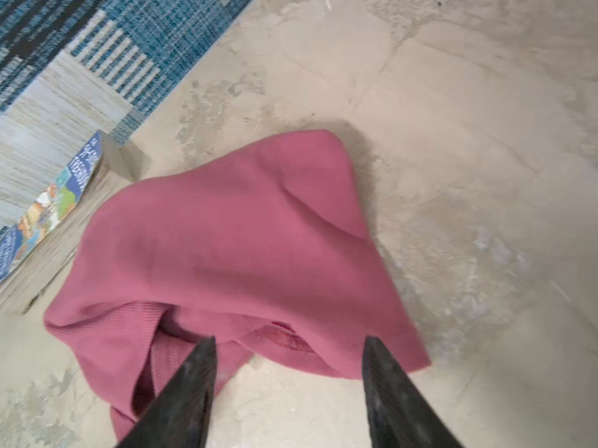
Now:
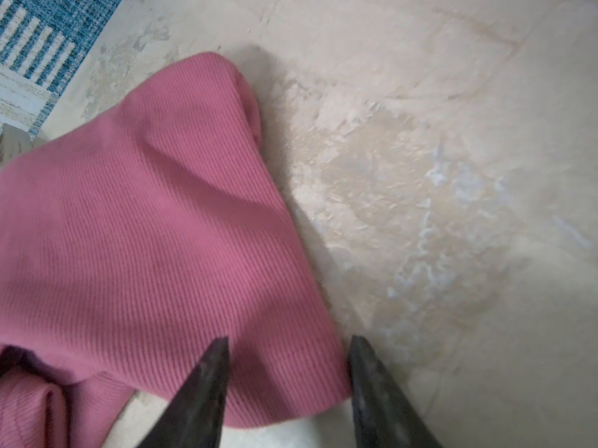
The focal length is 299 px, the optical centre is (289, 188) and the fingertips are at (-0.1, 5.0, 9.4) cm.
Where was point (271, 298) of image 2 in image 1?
[375, 304]
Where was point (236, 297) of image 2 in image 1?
[352, 300]
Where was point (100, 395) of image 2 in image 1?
[227, 356]
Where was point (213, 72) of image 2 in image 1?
[330, 146]
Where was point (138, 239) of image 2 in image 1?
[279, 253]
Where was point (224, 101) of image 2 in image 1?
[339, 169]
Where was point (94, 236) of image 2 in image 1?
[246, 245]
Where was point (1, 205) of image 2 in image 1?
[164, 212]
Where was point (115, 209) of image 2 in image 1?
[261, 230]
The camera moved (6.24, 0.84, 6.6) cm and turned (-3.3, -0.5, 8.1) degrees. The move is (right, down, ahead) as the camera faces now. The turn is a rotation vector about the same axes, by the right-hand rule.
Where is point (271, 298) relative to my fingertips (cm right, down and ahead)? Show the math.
Same point in image 1: (375, 304)
Lens distortion: small
Without the rotation = (375, 304) rotated by (3.3, 0.5, -8.1) degrees = (390, 272)
Parallax in x = 390 − 271 = 119 px
Pixels from centre = 390 − 289 = 101 px
Depth = (focal length × move right − pixels from centre × move ahead) / parallax = (299 × 6.24 − 101 × 6.6) / 119 = (1865.76 − 666.6) / 119 = 1199.16 / 119 = 10.1 cm
Right of the camera ≈ -0.6 cm
Down from the camera ≈ 3.5 cm
Offset = (right, down, depth) − fingertips = (-0.6, 3.5, 10.1) − (-0.1, 5.0, 9.4) = (-0.5, -1.5, 0.7) cm
Between the fingers? maybe
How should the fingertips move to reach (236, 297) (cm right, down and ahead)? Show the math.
Same point in image 1: (352, 300)
Lens distortion: small
Without the rotation = (352, 300) rotated by (3.3, 0.5, -8.1) degrees = (367, 271)
Parallax in x = 367 − 236 = 131 px
Pixels from centre = 367 − 289 = 78 px
Depth = (focal length × move right − pixels from centre × move ahead) / parallax = (299 × 6.24 − 78 × 6.6) / 131 = (1865.76 − 514.8) / 131 = 1350.96 / 131 = 10.3 cm
Right of the camera ≈ -1.8 cm
Down from the camera ≈ 3.6 cm
Offset = (right, down, depth) − fingertips = (-1.8, 3.6, 10.3) − (-0.1, 5.0, 9.4) = (-1.7, -1.4, 0.9) cm
Between the fingers? no
